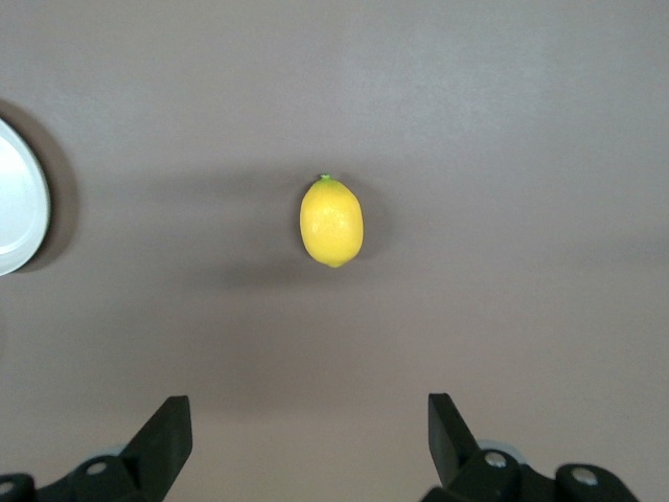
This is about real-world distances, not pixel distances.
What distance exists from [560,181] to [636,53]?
13.1 cm

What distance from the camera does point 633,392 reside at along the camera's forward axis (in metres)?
0.476

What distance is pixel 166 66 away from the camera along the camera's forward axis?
1.348 ft

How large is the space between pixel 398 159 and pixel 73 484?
0.381 meters

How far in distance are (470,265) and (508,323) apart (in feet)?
0.278

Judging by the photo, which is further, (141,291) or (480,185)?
(141,291)

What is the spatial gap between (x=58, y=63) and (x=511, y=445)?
0.679 metres

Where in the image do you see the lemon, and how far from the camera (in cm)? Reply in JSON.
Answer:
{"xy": [330, 220], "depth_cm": 38.2}

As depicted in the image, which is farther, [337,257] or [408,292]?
[408,292]

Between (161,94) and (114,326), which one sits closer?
(161,94)

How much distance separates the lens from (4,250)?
0.464 meters

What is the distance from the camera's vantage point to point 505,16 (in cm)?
38.0

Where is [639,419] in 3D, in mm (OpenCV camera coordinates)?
(366, 203, 486)

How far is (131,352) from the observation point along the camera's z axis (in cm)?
50.4

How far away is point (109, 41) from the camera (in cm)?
40.7

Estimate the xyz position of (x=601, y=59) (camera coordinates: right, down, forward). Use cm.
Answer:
(25.3, -18.6, 38.4)

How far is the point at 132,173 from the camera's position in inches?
17.45

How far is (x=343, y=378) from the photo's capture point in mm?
495
